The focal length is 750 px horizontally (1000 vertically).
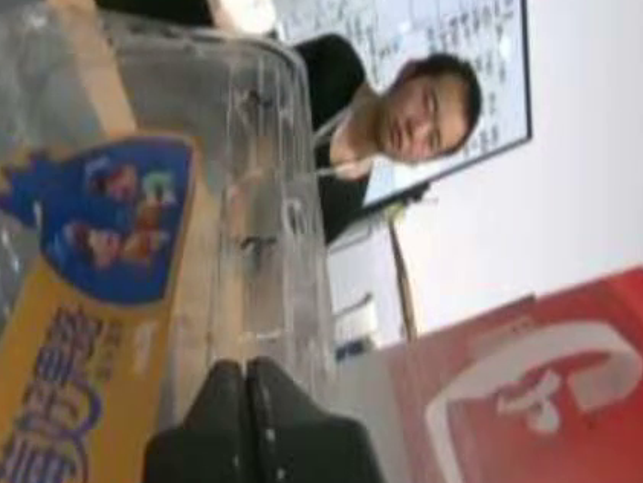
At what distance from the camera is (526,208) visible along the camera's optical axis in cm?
315.5

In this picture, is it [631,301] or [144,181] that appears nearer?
[144,181]

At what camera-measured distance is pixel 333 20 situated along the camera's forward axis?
2727 mm

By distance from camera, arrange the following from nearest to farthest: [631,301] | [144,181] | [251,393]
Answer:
[251,393], [144,181], [631,301]

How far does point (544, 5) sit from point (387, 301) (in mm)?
1016

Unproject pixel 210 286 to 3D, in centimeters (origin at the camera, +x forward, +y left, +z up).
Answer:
(18.5, 2.8, -0.8)

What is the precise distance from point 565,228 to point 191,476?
3.251m

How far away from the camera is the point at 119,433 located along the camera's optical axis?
0.160 m

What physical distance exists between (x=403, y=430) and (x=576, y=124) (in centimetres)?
279.6

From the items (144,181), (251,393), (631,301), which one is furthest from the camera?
(631,301)

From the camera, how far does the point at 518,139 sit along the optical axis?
3.041 m

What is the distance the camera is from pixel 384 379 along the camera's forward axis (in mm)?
439

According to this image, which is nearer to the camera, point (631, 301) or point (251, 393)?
point (251, 393)

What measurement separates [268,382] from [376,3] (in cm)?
265.6

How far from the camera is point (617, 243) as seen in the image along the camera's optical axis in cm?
329.9

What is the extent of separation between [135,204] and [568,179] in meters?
3.095

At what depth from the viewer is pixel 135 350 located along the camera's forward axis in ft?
0.558

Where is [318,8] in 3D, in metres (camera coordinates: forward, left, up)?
(2.683, 0.024, 0.592)

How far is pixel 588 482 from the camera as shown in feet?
1.132

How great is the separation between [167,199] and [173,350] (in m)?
0.040

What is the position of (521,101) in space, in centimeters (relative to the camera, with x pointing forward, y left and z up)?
(298.3, -71.2, 37.3)

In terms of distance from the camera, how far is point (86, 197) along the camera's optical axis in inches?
7.86
